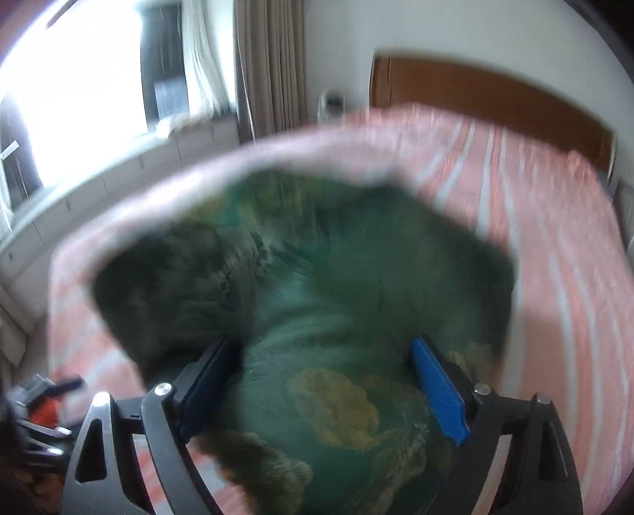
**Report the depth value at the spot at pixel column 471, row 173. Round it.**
0.7 meters

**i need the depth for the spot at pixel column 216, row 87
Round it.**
1.7 meters

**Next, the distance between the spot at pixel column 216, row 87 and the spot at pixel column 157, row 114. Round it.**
0.7 meters

